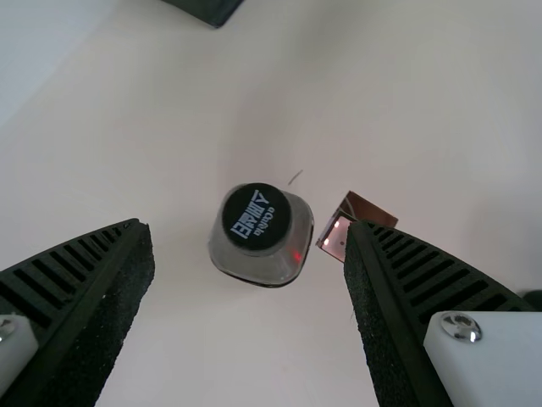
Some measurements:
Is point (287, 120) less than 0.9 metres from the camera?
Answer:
yes
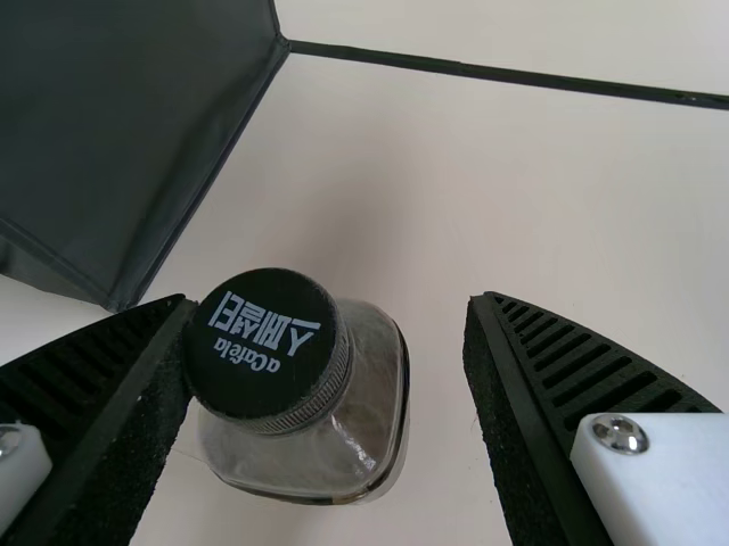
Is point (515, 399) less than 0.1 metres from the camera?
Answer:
yes
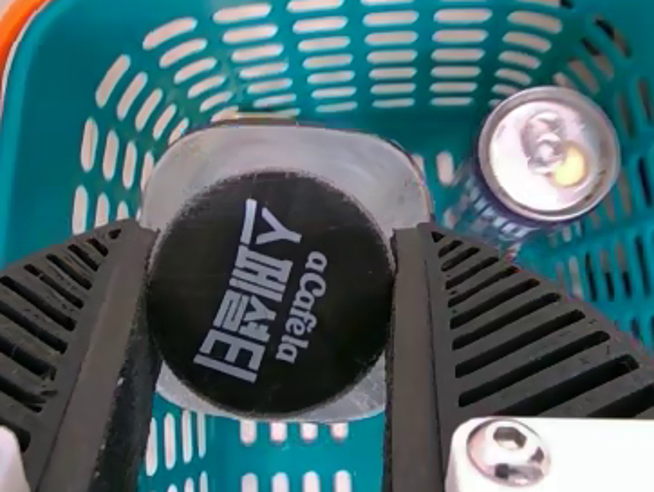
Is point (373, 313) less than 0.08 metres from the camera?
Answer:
no
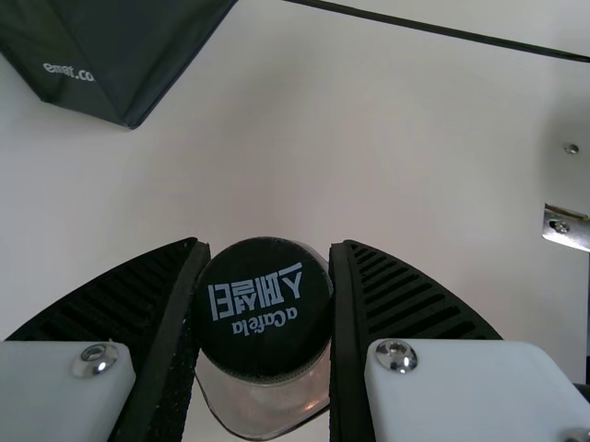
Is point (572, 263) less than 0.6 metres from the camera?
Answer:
yes
